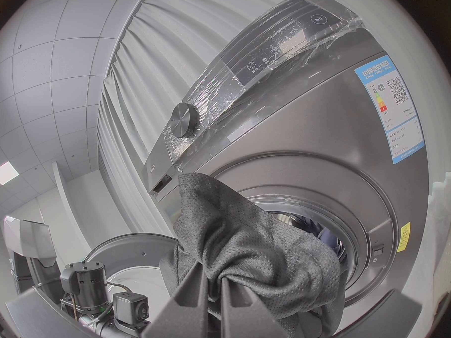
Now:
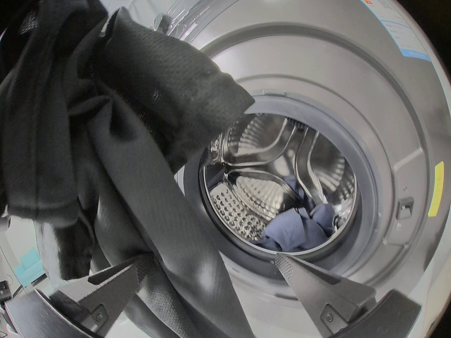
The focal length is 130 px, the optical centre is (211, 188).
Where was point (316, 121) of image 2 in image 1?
[318, 217]
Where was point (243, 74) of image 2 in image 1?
[269, 182]
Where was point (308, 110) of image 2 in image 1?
[313, 211]
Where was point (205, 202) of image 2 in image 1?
hidden
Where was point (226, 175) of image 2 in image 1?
hidden
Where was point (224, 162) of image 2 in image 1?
hidden
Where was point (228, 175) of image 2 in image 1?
hidden
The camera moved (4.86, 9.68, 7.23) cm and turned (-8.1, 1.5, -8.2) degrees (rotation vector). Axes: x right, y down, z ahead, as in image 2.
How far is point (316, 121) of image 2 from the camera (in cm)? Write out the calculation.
Match in image 1: (318, 217)
Lens distortion: too large to triangulate
Depth ≈ 8.4 cm
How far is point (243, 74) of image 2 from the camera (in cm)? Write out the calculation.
Match in image 1: (269, 182)
Lens distortion: too large to triangulate
Depth ≈ 10.7 cm
